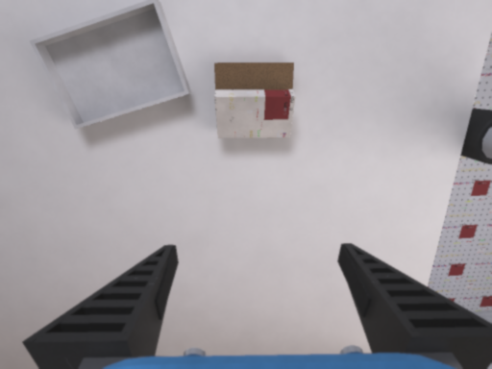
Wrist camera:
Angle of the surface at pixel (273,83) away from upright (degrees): 90 deg
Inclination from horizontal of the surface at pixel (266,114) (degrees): 21 deg
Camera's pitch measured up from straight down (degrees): 21 deg
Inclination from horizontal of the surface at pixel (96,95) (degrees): 0 deg
